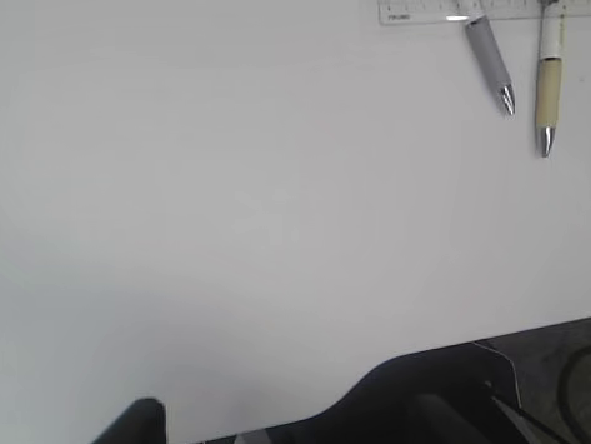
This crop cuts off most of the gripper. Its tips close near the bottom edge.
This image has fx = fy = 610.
<question>What lateral offset separates the beige pen at (551, 46) from the gripper's fingertips? Use centimetres. A rough figure will do. Use a full sentence.</question>
<answer>The side offset from the fingertips to the beige pen at (551, 46) works out to 15 centimeters to the right.</answer>
<question>What forward advance puts the fingertips level with the beige pen at (551, 46)? Use centimetres. A rough figure will do. Use a full sentence.</question>
<answer>Projected onto the approach axis, the distance from the fingertips to the beige pen at (551, 46) comes to 28 centimeters.</answer>
<question>End effector frame, image vertical: up or down toward the beige pen at (551, 46)? Use a full sentence.</question>
<answer>In my own camera frame, to point at the beige pen at (551, 46) I have to go up.</answer>
